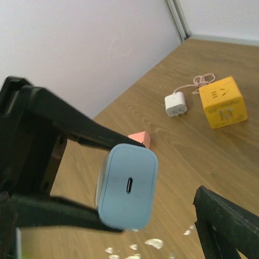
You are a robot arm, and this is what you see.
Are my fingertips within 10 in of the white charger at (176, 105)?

no

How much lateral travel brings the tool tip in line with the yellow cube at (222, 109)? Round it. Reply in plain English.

For the fingers to line up with the yellow cube at (222, 109), the hand should shift 8 in right.

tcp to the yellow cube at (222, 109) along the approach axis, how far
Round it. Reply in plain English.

The approach-axis offset between the TCP and the yellow cube at (222, 109) is 10 in.

